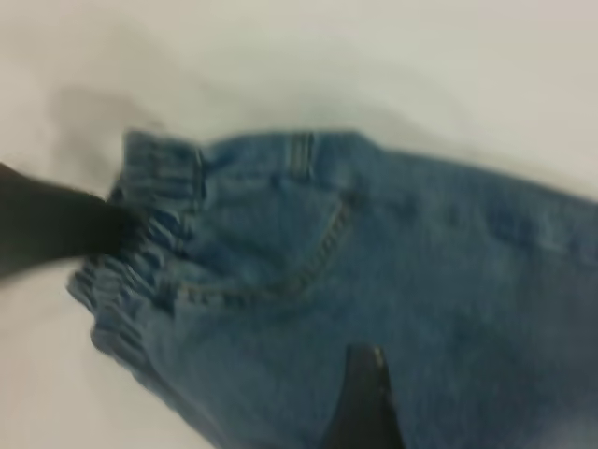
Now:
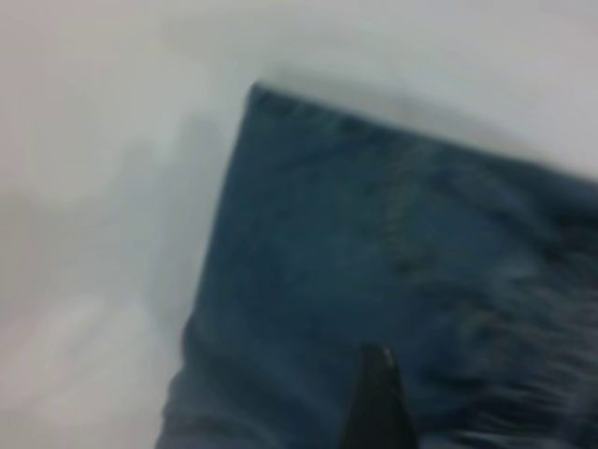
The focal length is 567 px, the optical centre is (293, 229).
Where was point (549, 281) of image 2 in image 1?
out of view
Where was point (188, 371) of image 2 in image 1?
out of view
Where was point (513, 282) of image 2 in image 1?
out of view
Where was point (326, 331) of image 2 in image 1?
out of view
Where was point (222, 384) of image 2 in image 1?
out of view
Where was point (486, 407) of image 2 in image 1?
out of view
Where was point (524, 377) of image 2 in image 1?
out of view
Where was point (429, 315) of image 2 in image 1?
out of view
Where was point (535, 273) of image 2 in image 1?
out of view
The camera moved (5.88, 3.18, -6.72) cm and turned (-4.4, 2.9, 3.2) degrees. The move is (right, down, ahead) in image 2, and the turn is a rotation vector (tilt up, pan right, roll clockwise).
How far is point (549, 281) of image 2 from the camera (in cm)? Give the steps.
Same point in image 1: out of view, so can't triangulate
Depth by eye ~ 32.3 cm
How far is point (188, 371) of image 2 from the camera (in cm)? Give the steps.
Same point in image 1: out of view, so can't triangulate
Depth by eye ~ 37.9 cm
